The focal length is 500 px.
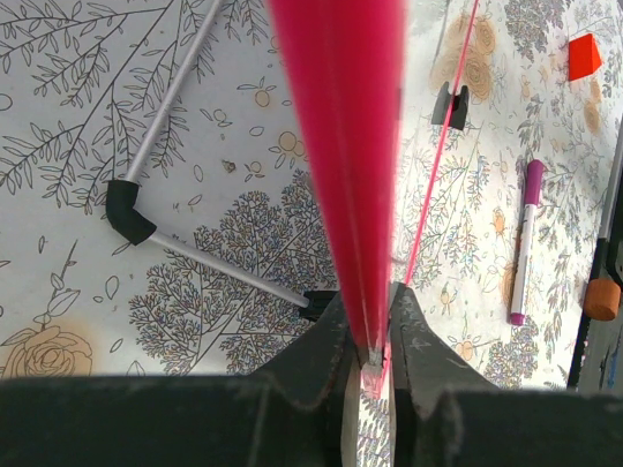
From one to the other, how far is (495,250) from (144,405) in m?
0.356

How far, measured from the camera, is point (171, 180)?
21.8 cm

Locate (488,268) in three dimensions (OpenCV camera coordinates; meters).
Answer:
(0.130, 0.025, 0.351)

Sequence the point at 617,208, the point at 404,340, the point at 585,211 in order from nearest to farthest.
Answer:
the point at 404,340, the point at 585,211, the point at 617,208

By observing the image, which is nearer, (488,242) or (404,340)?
(404,340)

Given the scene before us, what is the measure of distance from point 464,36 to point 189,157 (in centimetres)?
25.0

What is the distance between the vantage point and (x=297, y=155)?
0.260 metres

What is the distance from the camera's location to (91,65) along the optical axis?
0.671ft

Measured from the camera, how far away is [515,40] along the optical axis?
1.363ft

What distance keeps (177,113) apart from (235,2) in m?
0.069

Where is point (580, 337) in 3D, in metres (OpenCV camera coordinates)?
(0.248, 0.096, 0.429)

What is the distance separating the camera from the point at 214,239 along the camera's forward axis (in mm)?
227

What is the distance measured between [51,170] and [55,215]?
1.6 cm

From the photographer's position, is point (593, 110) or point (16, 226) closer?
point (16, 226)

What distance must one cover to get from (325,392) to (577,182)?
1.566ft

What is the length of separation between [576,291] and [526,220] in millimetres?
107

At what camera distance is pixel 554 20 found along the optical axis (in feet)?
1.541

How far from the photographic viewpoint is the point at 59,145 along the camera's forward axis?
0.195m

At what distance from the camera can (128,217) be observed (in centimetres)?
20.4

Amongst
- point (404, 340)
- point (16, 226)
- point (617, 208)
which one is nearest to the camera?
point (404, 340)

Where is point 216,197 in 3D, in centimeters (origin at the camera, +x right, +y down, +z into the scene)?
(-4.2, -1.6, 23.0)

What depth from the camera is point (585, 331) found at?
43.3 cm

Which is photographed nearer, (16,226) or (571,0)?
(16,226)
